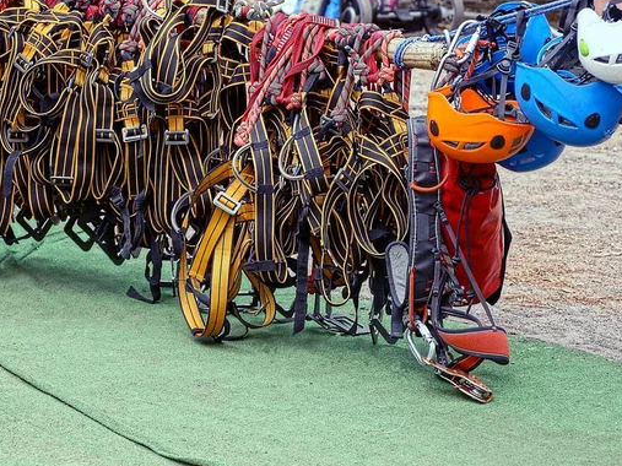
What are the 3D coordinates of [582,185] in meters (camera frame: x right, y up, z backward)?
(1.58, 0.28, -6.86)

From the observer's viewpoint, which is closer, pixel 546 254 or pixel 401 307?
pixel 401 307

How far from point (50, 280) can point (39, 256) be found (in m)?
0.42

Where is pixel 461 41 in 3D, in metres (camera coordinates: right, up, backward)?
(0.45, 0.57, -3.51)

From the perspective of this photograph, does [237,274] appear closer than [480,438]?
No

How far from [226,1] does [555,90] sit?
58.0 inches

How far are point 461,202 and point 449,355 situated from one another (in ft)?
1.61

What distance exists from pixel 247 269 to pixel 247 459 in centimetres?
107

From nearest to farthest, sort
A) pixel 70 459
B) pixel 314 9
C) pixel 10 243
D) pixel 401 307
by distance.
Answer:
pixel 70 459 → pixel 401 307 → pixel 10 243 → pixel 314 9

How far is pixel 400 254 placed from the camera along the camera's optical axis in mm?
3675

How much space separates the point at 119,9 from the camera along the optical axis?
449 centimetres

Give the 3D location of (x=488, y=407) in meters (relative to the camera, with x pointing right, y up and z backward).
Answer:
(0.53, -0.52, -3.52)

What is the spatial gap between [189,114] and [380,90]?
2.54ft

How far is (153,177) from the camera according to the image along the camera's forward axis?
4.37 metres

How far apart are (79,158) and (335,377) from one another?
138 cm

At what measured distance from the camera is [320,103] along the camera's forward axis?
397 centimetres

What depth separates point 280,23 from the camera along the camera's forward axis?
4.00 m

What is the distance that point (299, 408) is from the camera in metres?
3.51

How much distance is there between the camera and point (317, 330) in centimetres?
431

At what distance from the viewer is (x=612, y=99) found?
303 cm

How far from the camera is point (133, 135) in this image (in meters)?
4.34

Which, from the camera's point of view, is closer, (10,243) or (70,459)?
(70,459)

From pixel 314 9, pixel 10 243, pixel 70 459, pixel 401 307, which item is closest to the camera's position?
pixel 70 459
